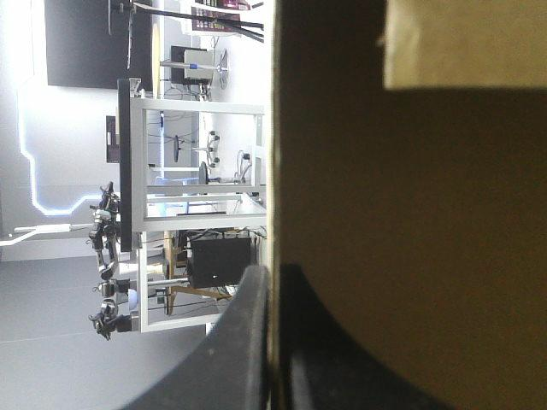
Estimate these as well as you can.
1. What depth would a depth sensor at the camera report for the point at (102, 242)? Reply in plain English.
The camera sees the point at (102, 242) at a depth of 2.44 m.
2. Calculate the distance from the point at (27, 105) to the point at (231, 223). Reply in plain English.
In the real scene, the point at (27, 105) and the point at (231, 223) are separated by 3.36 m, point to point.
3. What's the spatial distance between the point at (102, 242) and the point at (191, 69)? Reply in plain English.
From the point at (102, 242) to the point at (191, 69) it is 2.95 m.
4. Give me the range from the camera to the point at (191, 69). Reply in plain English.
Along the camera's viewing axis, the point at (191, 69) is 4.88 m out.
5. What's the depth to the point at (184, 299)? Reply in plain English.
Measured from the camera, the point at (184, 299) is 3.51 m away.
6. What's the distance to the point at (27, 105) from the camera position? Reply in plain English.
The depth of the point at (27, 105) is 4.34 m.
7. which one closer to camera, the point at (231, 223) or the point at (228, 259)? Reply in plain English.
Of the point at (231, 223) and the point at (228, 259), the one in front from the camera's view is the point at (231, 223).
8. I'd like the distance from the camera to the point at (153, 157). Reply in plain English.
The point at (153, 157) is at a depth of 5.04 m.
